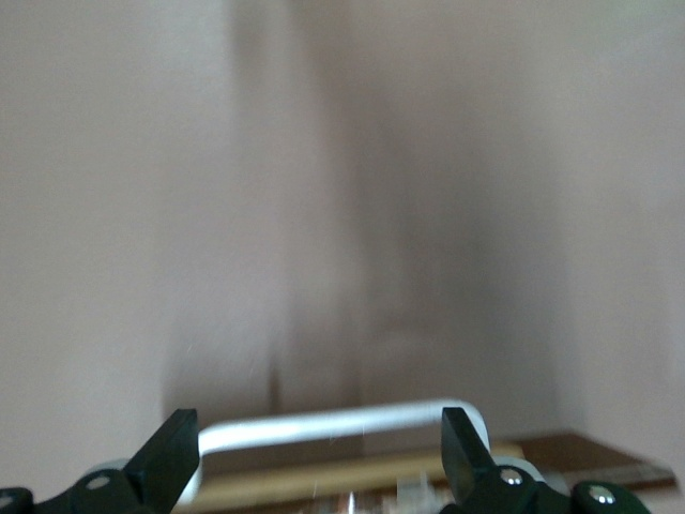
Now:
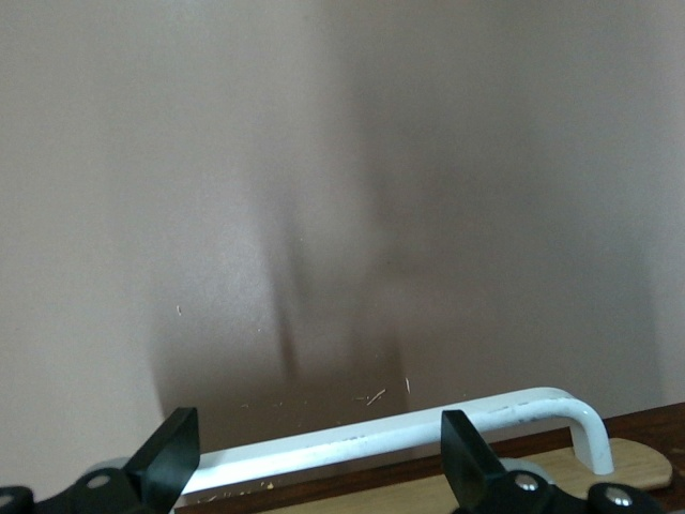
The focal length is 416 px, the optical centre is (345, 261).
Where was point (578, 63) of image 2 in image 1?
[498, 202]
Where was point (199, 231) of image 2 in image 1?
[217, 290]
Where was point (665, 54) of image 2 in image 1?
[554, 203]
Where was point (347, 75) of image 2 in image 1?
[339, 192]
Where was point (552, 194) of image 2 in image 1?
[479, 289]
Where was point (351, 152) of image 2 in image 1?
[337, 245]
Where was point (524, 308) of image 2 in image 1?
[457, 374]
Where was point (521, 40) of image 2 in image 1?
[460, 182]
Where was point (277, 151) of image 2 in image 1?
[284, 238]
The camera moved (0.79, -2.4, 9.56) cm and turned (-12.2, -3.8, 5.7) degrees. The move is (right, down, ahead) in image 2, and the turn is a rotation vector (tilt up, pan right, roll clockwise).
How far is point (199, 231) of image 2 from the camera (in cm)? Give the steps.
Same point in image 1: (217, 290)
Lens distortion: small
With the camera's turn undone = (217, 290) rotated by (12.2, 3.8, -5.7) degrees = (245, 212)
Disparity in x = 245 - 199 = 46 px
Pixels from centre = 245 - 345 = -100 px
Depth = (focal length * move right - pixels from centre * move ahead) / disparity = (416 * 0.79 - (-100) * 9.56) / 46 = (328.64 - (-956)) / 46 = 1284.64 / 46 = 27.9 cm
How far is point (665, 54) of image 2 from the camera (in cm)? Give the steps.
Same point in image 1: (554, 203)
Lens distortion: small
With the camera's turn undone = (554, 203) rotated by (12.2, 3.8, -5.7) degrees = (592, 80)
Disparity in x = 592 - 665 = -73 px
Pixels from centre = 592 - 345 = 247 px
Depth = (focal length * move right - pixels from centre * move ahead) / disparity = (416 * 0.79 - 247 * 9.56) / (-73) = (328.64 - 2361.32) / (-73) = -2032.68 / (-73) = 27.8 cm
